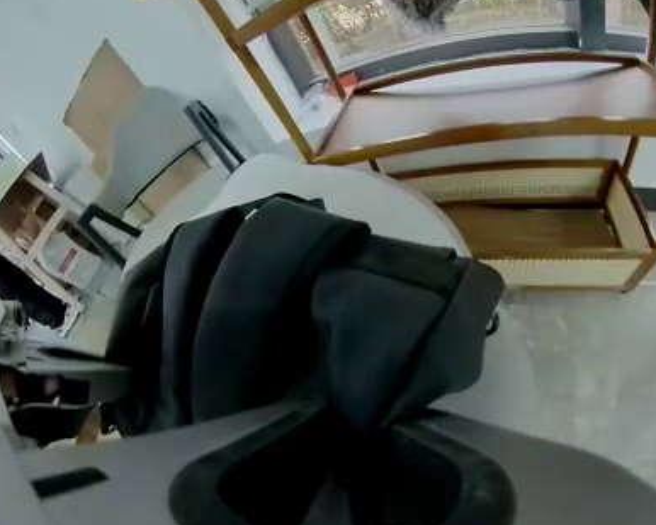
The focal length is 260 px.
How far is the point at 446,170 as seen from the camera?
65.1 cm

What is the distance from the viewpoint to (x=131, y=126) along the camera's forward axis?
714 mm

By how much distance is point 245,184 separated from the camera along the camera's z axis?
456 mm

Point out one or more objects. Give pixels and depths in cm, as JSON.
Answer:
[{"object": "wooden rack", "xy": [524, 129], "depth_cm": 25.7}]

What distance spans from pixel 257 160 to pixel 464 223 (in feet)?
1.948

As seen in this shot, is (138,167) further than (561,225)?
Yes

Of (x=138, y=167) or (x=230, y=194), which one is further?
(x=138, y=167)

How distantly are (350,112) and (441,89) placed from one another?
0.623ft

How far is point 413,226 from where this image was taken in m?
0.302

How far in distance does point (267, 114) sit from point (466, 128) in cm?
61.7

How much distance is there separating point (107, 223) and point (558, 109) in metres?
1.177

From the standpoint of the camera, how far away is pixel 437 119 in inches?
14.12

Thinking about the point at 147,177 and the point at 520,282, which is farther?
the point at 147,177

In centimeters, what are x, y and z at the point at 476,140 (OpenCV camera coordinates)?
(19.2, -16.3, 29.0)

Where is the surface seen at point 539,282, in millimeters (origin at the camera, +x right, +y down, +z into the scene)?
(530, 47, 528)

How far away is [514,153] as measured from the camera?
1.758 ft

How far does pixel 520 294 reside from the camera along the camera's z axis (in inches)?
23.10

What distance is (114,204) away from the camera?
72.4 cm
